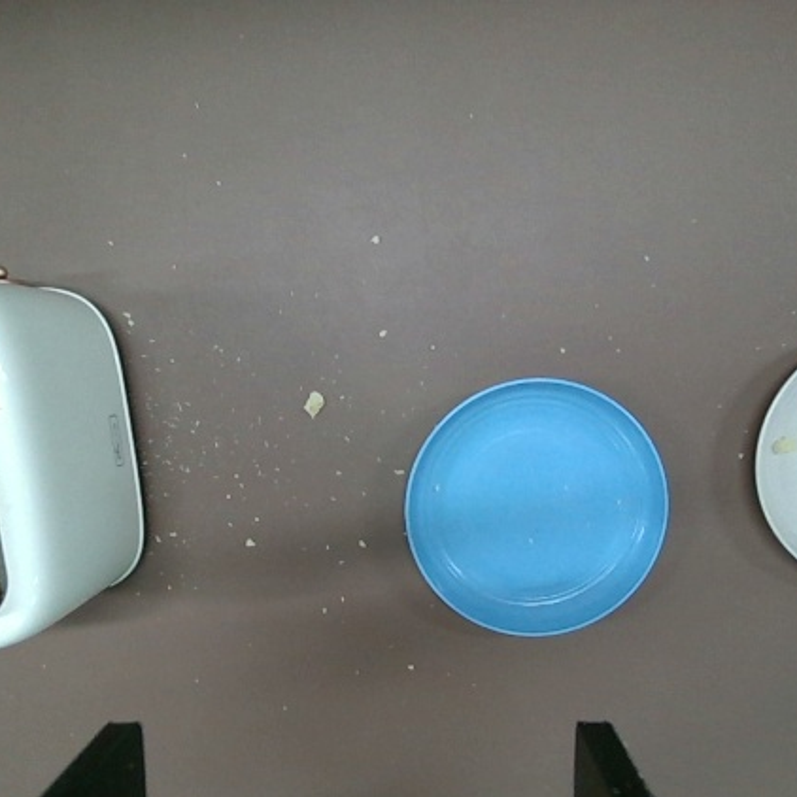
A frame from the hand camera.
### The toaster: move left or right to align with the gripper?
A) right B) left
A

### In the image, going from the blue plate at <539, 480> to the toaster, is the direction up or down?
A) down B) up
B

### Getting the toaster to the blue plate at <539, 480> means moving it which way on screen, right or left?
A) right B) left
A

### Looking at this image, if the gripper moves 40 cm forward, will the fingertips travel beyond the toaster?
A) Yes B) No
A

